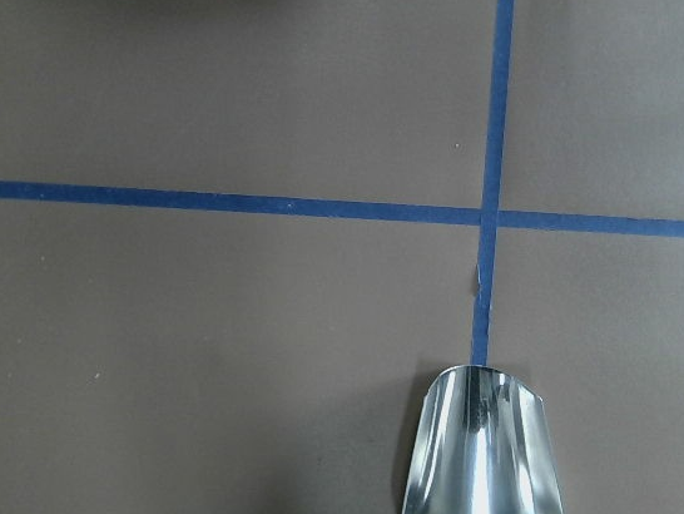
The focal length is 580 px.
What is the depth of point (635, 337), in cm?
35.7
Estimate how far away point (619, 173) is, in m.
0.349
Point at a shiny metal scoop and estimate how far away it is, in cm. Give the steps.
Location: (481, 510)
Opposite edges: (409, 475), (555, 475)
Size in the image = 555 − 409 = 146 px
Actual size ≈ 8.7 cm
Distance = focal length × actual size ÷ size in the image = 580 × 8.7 ÷ 146 = 34.6 cm
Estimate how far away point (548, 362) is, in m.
0.355
